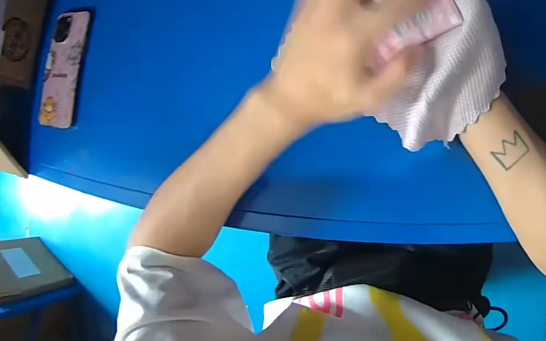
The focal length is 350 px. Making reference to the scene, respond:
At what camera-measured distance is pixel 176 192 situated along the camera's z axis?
313mm

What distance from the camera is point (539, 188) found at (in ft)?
0.751

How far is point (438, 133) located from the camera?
291mm

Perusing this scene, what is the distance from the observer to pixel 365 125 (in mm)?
326

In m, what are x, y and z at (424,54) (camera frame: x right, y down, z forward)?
(0.120, -0.091, 0.251)

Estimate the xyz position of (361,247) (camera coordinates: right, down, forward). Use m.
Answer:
(0.139, 0.130, 0.559)

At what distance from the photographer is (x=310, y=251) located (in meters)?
0.574

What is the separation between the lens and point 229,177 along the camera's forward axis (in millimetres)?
286

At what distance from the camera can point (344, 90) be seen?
0.827ft

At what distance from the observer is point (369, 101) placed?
0.836ft

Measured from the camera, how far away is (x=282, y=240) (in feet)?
1.996
